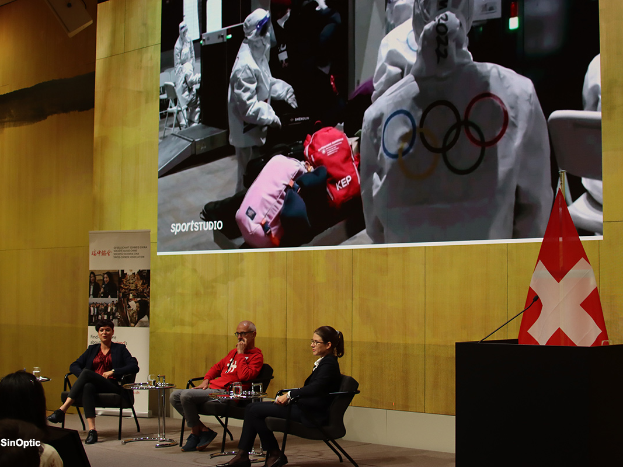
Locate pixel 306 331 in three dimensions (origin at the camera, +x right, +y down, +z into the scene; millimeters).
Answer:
(-48, 900, 6661)

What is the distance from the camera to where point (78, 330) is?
30.7ft

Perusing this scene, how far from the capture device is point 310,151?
6.73m

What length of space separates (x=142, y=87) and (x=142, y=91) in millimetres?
52

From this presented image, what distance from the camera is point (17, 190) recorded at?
10193 mm

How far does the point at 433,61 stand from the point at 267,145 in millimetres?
1888

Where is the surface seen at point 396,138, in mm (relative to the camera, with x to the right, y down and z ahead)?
(723, -810, 6175)

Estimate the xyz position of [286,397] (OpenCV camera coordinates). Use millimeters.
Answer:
(-177, 1157, 5095)

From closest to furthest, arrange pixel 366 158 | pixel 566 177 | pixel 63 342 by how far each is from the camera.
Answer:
pixel 566 177
pixel 366 158
pixel 63 342

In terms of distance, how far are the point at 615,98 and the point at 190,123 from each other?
4258mm

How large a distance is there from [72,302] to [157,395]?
2.26 metres

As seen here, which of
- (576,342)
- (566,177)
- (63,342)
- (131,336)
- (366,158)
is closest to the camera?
(576,342)

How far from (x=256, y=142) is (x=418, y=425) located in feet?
10.2

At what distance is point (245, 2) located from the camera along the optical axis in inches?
288

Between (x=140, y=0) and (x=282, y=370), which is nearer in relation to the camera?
(x=282, y=370)

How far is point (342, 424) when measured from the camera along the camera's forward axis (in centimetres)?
509

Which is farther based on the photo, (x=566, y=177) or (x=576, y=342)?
(x=566, y=177)

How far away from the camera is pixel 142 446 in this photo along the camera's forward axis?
6248mm

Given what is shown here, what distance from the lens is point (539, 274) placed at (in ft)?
10.1

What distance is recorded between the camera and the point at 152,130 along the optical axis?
7.98 meters

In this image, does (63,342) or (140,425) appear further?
(63,342)

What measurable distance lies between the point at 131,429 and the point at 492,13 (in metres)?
5.07

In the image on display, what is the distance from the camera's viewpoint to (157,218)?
7848 mm
